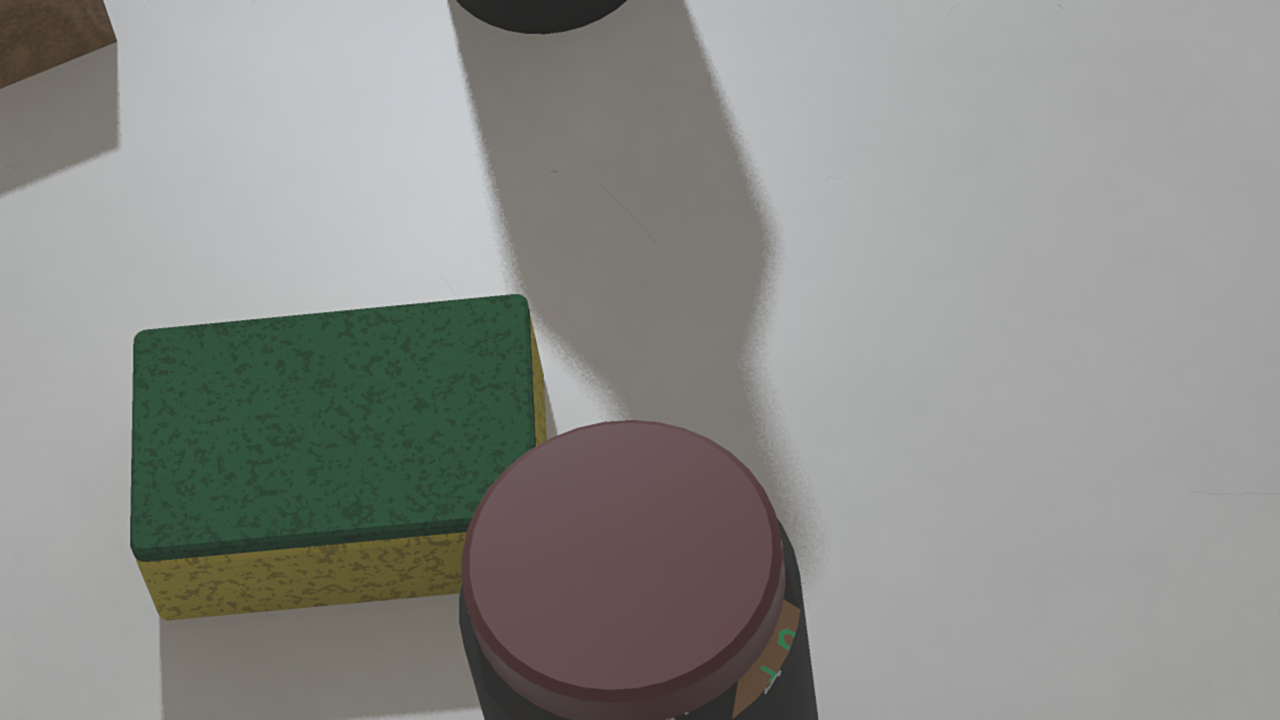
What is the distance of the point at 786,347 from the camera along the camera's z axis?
3.347ft

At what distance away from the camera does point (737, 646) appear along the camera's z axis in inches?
32.96

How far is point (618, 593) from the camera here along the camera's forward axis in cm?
84.5

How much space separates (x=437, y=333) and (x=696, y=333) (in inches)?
2.91

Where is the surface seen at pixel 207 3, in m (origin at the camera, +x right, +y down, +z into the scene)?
(-0.118, -0.097, 1.096)

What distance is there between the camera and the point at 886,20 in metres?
1.072

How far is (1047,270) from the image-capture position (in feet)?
3.363

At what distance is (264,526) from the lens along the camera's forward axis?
3.163ft

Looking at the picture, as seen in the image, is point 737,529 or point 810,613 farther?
point 810,613

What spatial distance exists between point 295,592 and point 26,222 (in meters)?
0.145

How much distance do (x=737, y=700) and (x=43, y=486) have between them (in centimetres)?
24.5

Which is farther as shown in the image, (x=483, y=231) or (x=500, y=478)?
(x=483, y=231)

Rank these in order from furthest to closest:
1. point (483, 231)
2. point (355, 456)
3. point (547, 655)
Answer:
point (483, 231) → point (355, 456) → point (547, 655)

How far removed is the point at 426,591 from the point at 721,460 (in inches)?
5.89

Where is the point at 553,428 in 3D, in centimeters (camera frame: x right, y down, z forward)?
(-2.2, 1.7, 101.4)

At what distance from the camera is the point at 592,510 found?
856mm

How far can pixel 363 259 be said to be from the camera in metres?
1.047

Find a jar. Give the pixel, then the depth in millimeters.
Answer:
(633,585), 846 millimeters
